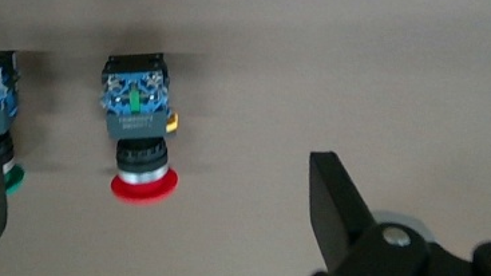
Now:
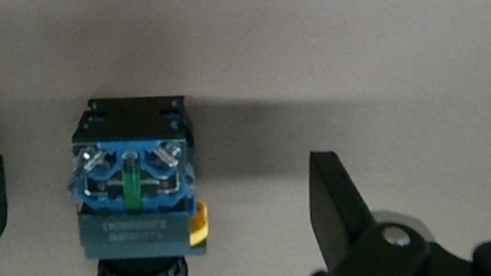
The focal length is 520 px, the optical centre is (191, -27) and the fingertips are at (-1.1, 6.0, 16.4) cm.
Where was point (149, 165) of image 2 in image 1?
[143, 86]
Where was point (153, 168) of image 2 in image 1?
[145, 88]
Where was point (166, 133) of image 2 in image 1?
[152, 69]
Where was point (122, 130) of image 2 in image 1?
[128, 69]
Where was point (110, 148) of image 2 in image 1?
[122, 77]
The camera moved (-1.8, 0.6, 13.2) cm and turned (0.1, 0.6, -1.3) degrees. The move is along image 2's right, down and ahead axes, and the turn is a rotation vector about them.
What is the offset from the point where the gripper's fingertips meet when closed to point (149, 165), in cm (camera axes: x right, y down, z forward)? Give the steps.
Same point in image 1: (143, 86)
Lens distortion: small
Corrected for the turn = (143, 86) rotated by (-0.1, -0.6, 1.3) degrees = (135, 86)
Parallax in y = 86 - 165 = -79 px
Pixels from centre = 86 - (-27) = 113 px
Depth = (focal length * move down - pixels from centre * move ahead) / parallax = (520 * 0.6 - 113 * 13.2) / (-79) = (312 - 1491.6) / (-79) = -1179.6 / (-79) = 14.9 cm
Right of the camera = (x - centre x) * depth / focal length = (149 - 191) * 14.9 / 520 = -1.2 cm
Down from the camera = (y - centre y) * depth / focal length = (165 - (-27)) * 14.9 / 520 = 5.5 cm
From the fingertips = (right, down, depth) - fingertips = (-1.2, 5.5, 14.9) - (-1.1, 6.0, 16.4) = (-0.1, -0.5, -1.5) cm
If I closed now, would that point be between the fingertips? yes
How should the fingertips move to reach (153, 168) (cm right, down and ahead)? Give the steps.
Same point in image 1: (145, 88)
Lens distortion: small
Corrected for the turn = (145, 88) rotated by (-0.1, -0.6, 1.3) degrees = (137, 88)
Parallax in y = 88 - 168 = -80 px
Pixels from centre = 88 - (-27) = 115 px
Depth = (focal length * move down - pixels from centre * move ahead) / parallax = (520 * 0.6 - 115 * 13.2) / (-80) = (312 - 1518) / (-80) = -1206 / (-80) = 15.1 cm
Right of the camera = (x - centre x) * depth / focal length = (153 - 191) * 15.1 / 520 = -1.1 cm
Down from the camera = (y - centre y) * depth / focal length = (168 - (-27)) * 15.1 / 520 = 5.7 cm
From the fingertips = (right, down, depth) - fingertips = (-1.1, 5.7, 15.1) - (-1.1, 6.0, 16.4) = (0.0, -0.3, -1.3) cm
If I closed now, would that point be between the fingertips? yes
